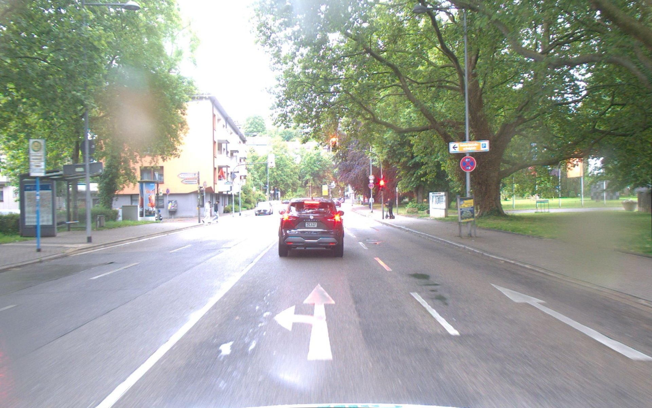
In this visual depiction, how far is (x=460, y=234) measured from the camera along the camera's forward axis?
22.1 metres

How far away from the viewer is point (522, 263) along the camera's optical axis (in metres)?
13.4

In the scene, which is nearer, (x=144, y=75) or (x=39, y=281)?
(x=39, y=281)

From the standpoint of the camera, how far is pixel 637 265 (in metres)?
12.0

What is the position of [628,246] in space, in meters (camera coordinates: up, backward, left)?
(-1.13, -14.32, -7.75)

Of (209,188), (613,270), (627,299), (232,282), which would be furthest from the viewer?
(209,188)

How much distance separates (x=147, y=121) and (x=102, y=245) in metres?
14.0

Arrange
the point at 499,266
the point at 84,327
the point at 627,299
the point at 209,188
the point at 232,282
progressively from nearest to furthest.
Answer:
1. the point at 84,327
2. the point at 627,299
3. the point at 232,282
4. the point at 499,266
5. the point at 209,188

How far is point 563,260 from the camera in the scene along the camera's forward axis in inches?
527

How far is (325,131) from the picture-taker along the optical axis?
3838 centimetres

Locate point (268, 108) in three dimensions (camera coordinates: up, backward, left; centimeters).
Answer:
(510, -3176, 365)

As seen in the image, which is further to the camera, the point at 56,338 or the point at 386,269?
the point at 386,269

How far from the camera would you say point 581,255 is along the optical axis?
14095 mm

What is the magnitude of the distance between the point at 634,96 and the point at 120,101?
25.0m

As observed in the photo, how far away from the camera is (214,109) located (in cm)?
5943

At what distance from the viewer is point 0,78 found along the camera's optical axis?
67.6ft

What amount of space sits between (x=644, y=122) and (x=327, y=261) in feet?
58.6

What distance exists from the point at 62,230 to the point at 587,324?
27.5 meters

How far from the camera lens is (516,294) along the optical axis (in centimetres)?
923

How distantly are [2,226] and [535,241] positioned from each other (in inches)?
917

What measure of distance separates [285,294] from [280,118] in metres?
23.8

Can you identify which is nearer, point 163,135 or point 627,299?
point 627,299

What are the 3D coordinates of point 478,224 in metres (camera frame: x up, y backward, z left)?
(-1.15, -27.88, -7.49)
